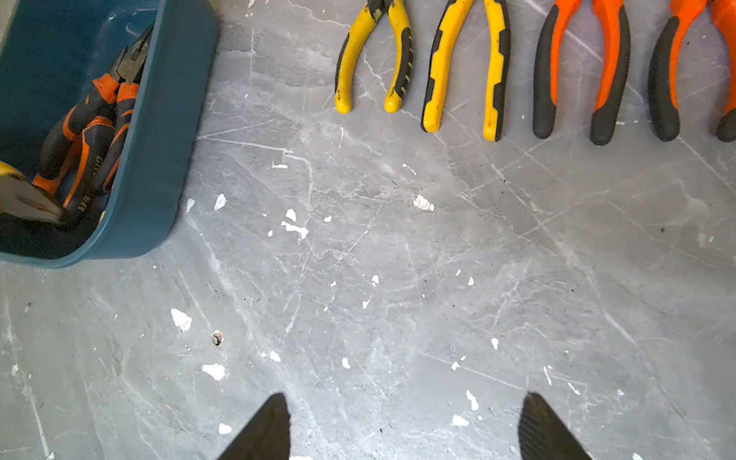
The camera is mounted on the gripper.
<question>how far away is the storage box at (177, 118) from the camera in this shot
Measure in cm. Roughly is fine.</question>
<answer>Estimated at 30 cm.</answer>
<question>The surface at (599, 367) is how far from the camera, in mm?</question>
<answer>Roughly 215 mm.</answer>
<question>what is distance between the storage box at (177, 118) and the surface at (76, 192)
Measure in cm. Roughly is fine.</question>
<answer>Just about 11 cm.</answer>
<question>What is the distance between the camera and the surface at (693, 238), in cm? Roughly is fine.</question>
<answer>About 21 cm.</answer>
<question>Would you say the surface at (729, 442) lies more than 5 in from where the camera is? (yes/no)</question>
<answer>yes</answer>
